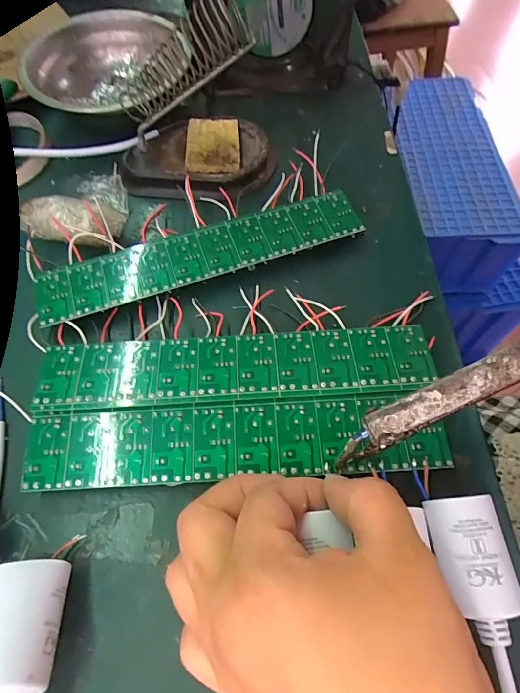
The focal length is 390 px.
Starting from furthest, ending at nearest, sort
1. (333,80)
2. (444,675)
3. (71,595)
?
1. (333,80)
2. (71,595)
3. (444,675)

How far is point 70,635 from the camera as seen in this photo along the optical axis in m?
0.165

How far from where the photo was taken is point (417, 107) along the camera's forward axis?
0.836 metres

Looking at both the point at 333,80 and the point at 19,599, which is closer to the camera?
the point at 19,599

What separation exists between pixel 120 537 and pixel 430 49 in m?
1.303

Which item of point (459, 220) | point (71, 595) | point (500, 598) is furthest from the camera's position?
point (459, 220)

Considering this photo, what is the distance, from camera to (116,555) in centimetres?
17.9

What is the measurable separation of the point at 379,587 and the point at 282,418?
88 mm

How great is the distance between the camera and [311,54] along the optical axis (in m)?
0.313

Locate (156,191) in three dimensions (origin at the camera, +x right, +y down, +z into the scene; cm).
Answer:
(-7.4, -11.1, 28.0)

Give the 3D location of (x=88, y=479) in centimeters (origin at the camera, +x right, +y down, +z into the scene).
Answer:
(-8.0, 6.2, 18.3)

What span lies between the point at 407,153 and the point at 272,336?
0.723 meters

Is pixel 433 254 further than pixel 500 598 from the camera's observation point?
Yes

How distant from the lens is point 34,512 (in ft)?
0.617

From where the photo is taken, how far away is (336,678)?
101 millimetres

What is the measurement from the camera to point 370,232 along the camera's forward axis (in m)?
0.259

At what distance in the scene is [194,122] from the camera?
290mm

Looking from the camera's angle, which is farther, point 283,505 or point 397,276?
point 397,276

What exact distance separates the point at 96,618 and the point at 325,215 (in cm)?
24.5

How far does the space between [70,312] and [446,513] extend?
0.215m

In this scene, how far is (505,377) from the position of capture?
5.85 inches

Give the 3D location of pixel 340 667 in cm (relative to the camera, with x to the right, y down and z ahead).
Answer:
(2.1, 8.3, 10.1)

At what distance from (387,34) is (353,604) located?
1.200 meters
